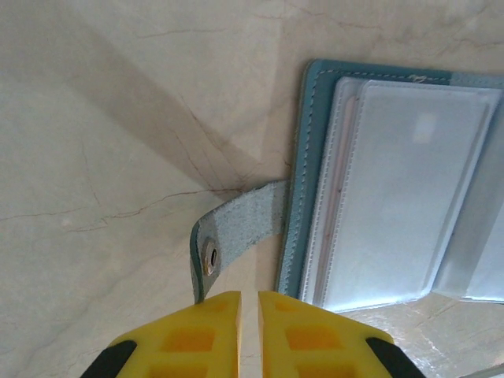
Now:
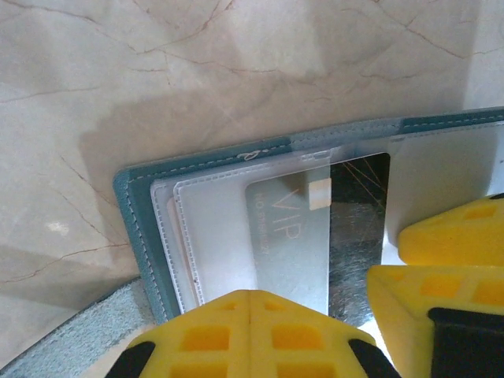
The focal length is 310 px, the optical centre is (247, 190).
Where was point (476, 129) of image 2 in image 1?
out of view
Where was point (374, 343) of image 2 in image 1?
on the gripper
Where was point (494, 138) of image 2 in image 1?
out of view
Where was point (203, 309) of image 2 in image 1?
on the gripper
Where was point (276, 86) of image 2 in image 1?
[376, 43]
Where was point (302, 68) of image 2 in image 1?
[401, 27]
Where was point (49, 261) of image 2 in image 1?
[152, 200]
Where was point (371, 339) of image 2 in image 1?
on the gripper
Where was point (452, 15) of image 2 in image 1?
out of view
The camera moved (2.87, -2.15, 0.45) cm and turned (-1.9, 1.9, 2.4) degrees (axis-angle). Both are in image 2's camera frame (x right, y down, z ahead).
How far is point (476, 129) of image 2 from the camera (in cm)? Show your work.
Same point in image 1: out of view, so can't triangulate
Depth by eye ≈ 11.8 cm
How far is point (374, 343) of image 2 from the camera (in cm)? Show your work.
Same point in image 1: it moves with the camera, so can't triangulate
Depth by eye ≈ 6.2 cm
